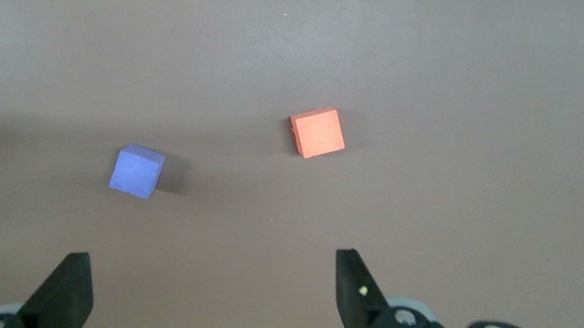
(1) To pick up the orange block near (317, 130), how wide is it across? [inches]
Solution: About 2.6in.
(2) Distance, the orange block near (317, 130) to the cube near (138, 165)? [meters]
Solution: About 0.267m.
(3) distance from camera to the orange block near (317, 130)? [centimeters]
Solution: About 60.4cm.
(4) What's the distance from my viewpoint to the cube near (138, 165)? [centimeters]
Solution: About 61.0cm.
